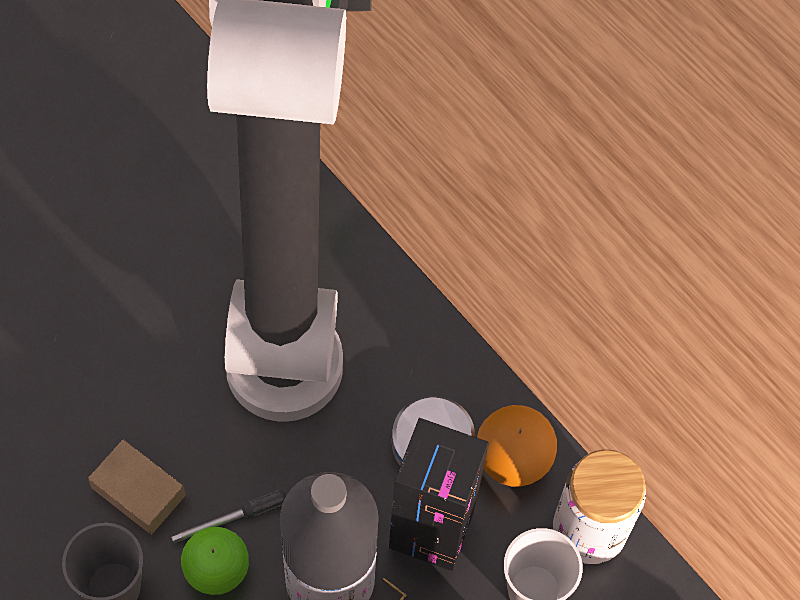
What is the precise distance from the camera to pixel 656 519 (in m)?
2.523

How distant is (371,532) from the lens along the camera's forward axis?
1.625 meters

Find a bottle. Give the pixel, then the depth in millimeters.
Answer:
(329,539), 1597 millimeters

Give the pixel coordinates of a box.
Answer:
[436,493]

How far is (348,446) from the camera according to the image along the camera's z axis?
1.911 m

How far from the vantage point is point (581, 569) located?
1.774m

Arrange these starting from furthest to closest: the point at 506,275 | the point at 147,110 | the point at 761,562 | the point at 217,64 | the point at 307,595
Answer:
the point at 506,275, the point at 761,562, the point at 147,110, the point at 307,595, the point at 217,64

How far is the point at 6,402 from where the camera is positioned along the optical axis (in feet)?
6.297

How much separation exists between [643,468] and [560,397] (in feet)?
0.502

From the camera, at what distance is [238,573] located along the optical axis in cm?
180.4

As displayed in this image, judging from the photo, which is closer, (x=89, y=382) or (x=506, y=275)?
(x=89, y=382)

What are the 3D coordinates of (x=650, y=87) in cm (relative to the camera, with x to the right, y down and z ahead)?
(38.3, -32.5, 280.7)

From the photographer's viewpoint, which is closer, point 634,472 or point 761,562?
point 634,472

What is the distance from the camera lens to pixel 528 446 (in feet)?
6.030

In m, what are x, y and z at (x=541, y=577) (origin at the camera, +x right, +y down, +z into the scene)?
(0.143, 0.280, 1.855)

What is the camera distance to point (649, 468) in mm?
2553

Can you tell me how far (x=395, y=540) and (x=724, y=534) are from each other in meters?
0.822

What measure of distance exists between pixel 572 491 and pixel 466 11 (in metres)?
1.275

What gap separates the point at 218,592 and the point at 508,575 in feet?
0.937
